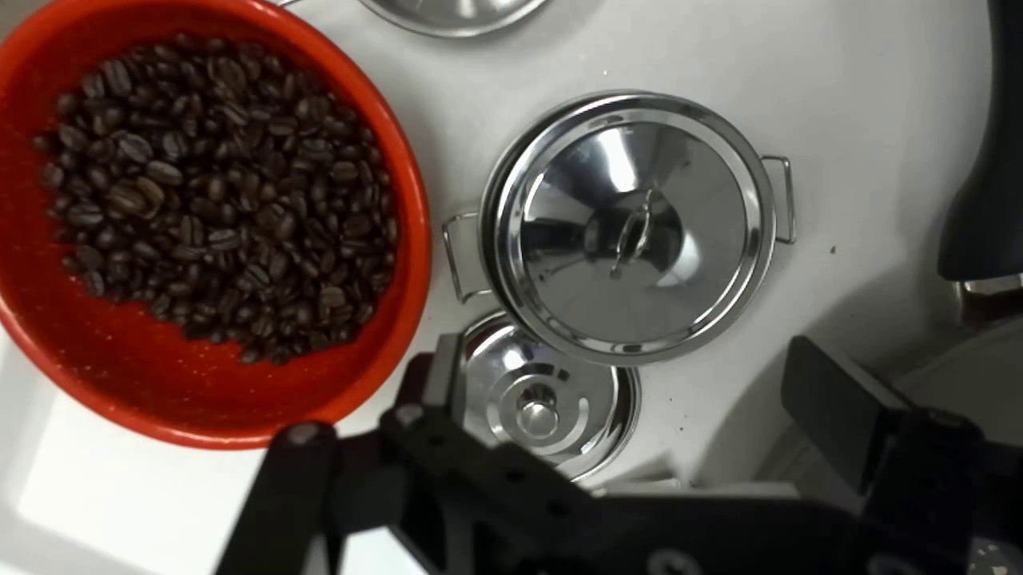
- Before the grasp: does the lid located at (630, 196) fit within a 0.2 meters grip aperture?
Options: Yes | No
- Yes
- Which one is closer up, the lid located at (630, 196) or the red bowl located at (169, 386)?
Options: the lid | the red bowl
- the lid
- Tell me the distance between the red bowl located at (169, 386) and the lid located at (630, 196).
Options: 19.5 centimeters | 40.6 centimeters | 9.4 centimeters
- 19.5 centimeters
